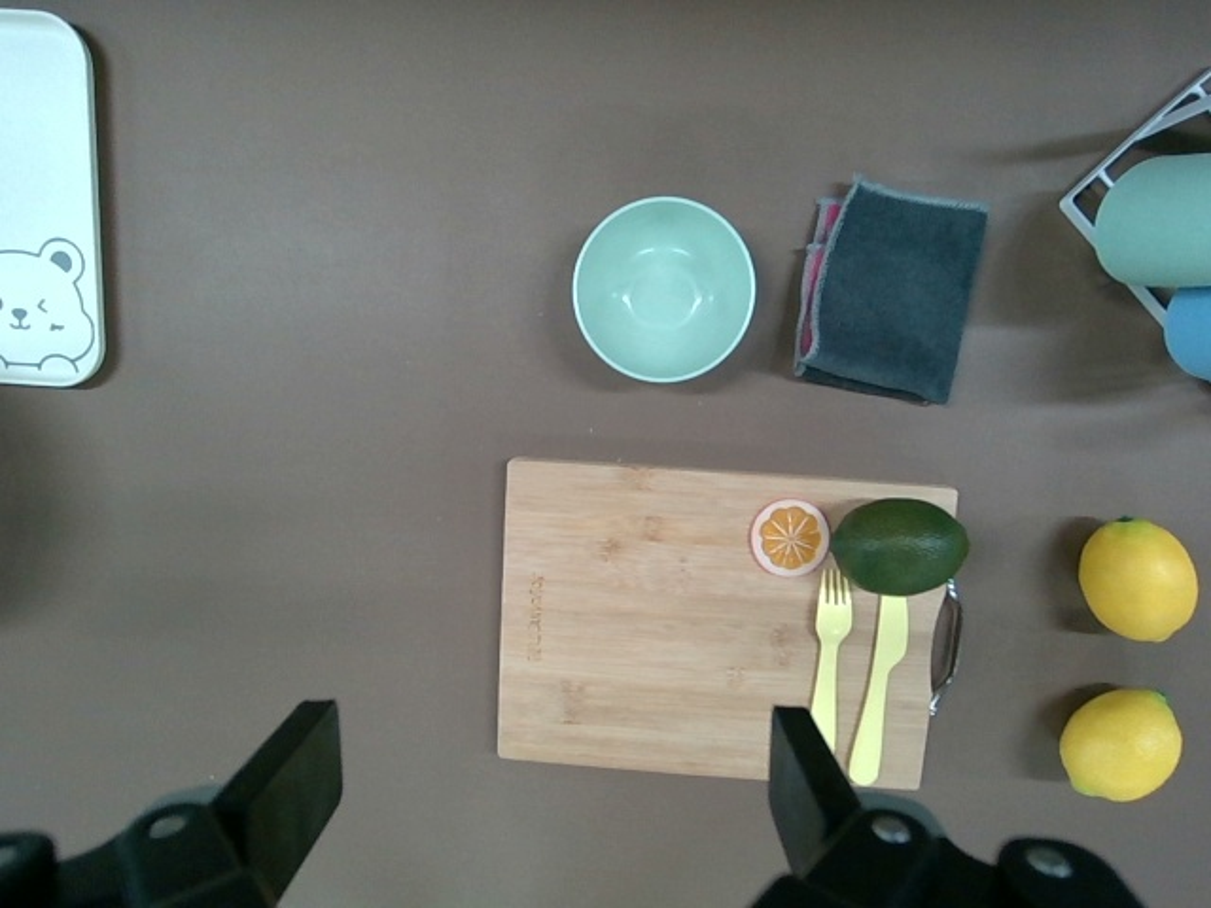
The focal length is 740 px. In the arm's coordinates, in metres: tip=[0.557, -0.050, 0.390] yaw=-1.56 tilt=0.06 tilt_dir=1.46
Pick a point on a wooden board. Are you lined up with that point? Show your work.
Wooden board: at (727, 613)
Spot straight below the gripper: (623, 483)
Error right in the image ≈ 0.077 m
Error up in the image ≈ -0.099 m
Image right, in the arm's axes = (cos(yaw), sin(yaw)) = (cos(-1.56), sin(-1.56)) = (0.011, -1.000)
Image up, in the arm's axes = (-sin(yaw), cos(yaw)) = (1.000, 0.011)
Move = error right * image right + error up * image up = 0.077 * (0.011, -1.000) + (-0.099) * (1.000, 0.011) = (-0.098, -0.078) m
Goal = tip + move = (0.557, -0.050) + (-0.098, -0.078) = (0.459, -0.128) m
Distance to move = sqrt((-0.098)^2 + (-0.078)^2) = 0.125 m
Lined up (within 0.02 m)? 0.125 >= 0.02, so no
